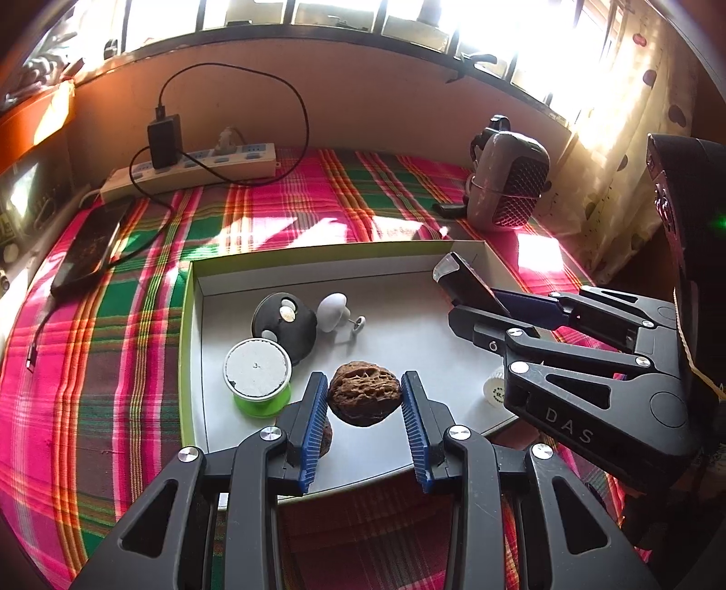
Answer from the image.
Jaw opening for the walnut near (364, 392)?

About 2.8 centimeters

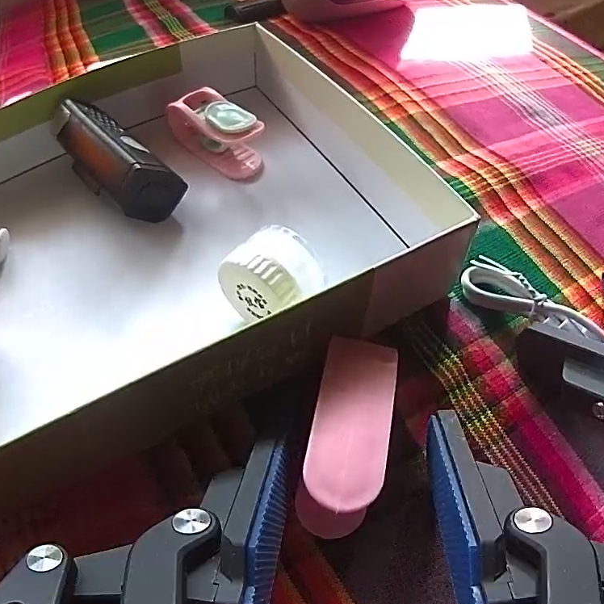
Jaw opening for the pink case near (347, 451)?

About 1.7 centimeters

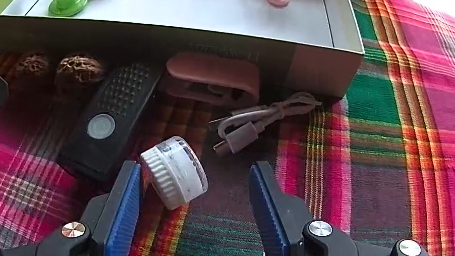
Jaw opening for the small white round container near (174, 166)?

About 2.0 centimeters

